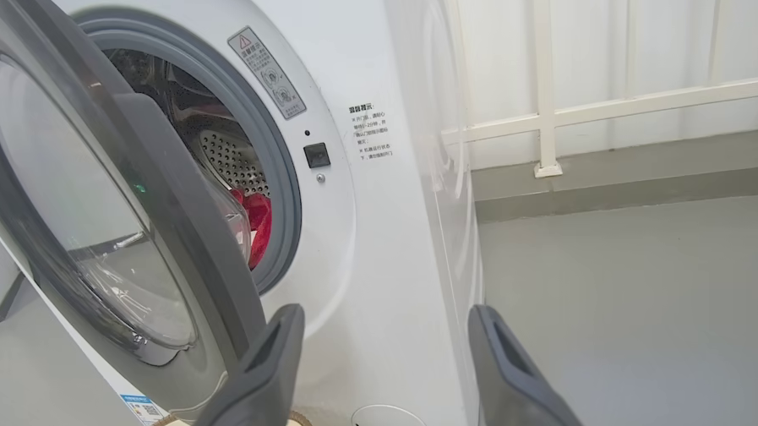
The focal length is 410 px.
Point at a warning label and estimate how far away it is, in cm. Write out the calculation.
Pixel: (248, 46)
Edge pixels: (238, 33), (298, 113)
Apparent span = sqrt((298 - 238)^2 + (113 - 33)^2) = 100 px
Actual span: about 7.9 cm
Distance from the camera = focal length * actual span / apparent span = 410 * 7.9 / 100 = 32.4 cm
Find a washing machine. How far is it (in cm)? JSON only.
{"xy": [277, 164], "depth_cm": 38.6}
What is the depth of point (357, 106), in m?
0.325
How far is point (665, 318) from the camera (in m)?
0.666
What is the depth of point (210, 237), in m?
0.228
